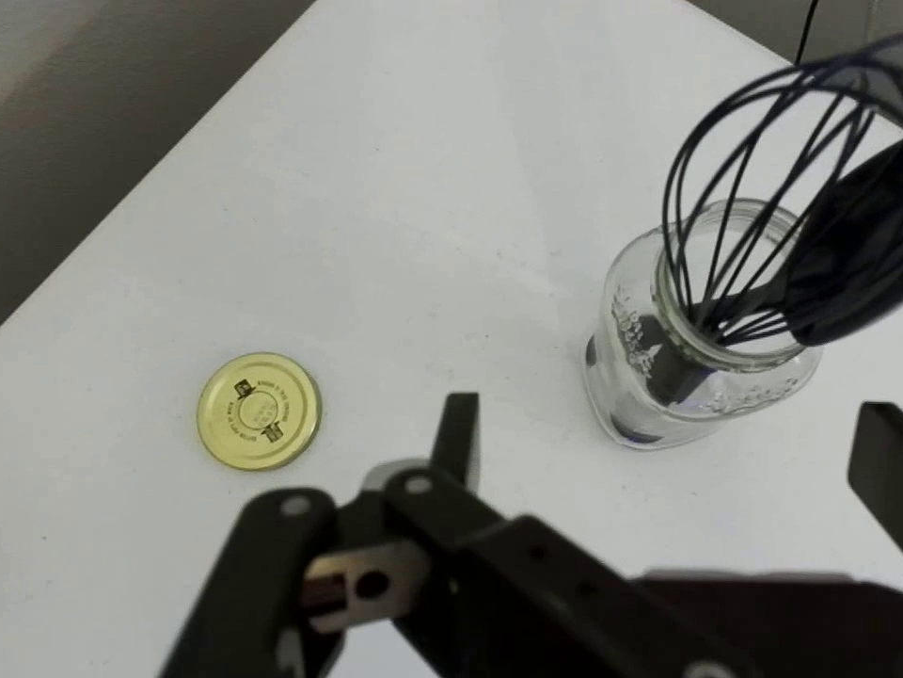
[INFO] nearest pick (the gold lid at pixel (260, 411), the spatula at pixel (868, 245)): The spatula
